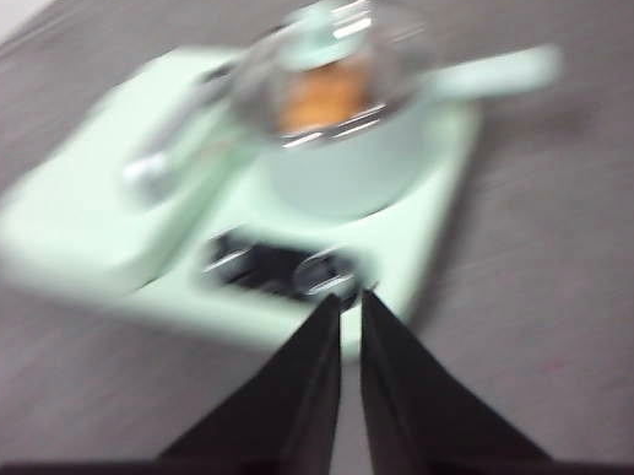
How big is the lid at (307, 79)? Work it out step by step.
Physical size ≈ 15.3 cm
Endpoints: (239, 112), (423, 26)
Size in pixels = sqrt((423 - 239)^2 + (112 - 26)^2) = 203 px
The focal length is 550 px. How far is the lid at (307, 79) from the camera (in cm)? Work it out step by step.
Distance from the camera = focal length * physical size / size in pixels = 550 * 15.3 / 203 = 41.5 cm
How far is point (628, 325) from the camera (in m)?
0.379
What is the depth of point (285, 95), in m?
0.431
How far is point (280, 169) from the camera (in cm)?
39.9
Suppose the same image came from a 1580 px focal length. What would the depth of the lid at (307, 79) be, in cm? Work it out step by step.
Distance from the camera = focal length * physical size / size in pixels = 1580 * 15.3 / 203 = 119.1 cm
